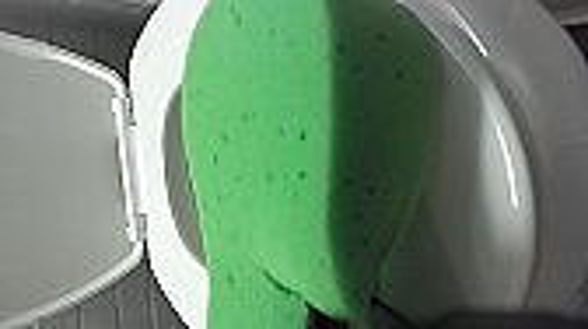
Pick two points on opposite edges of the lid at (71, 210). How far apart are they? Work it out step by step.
Physical size ≈ 32.9 cm
Opposite edges: (71, 54), (71, 302)
Size in pixels = 302 - 54 = 248 px
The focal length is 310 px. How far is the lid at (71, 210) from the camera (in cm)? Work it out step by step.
Depth = focal length * physical size / size in pixels = 310 * 32.9 / 248 = 41.1 cm
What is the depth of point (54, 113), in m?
0.40
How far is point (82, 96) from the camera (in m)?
0.41
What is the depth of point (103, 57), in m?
0.66
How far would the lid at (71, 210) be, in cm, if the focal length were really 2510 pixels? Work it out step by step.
Depth = focal length * physical size / size in pixels = 2510 * 32.9 / 248 = 333.0 cm
